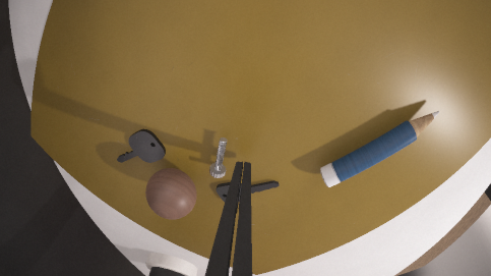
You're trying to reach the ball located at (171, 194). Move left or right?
Looks like left.
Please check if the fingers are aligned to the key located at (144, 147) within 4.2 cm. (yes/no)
No.
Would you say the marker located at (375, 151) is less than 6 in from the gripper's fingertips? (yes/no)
Yes.
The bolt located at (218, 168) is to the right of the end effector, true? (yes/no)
No.
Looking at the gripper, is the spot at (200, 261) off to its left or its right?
Left, no doubt.
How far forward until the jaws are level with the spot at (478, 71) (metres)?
It's 0.008 m.
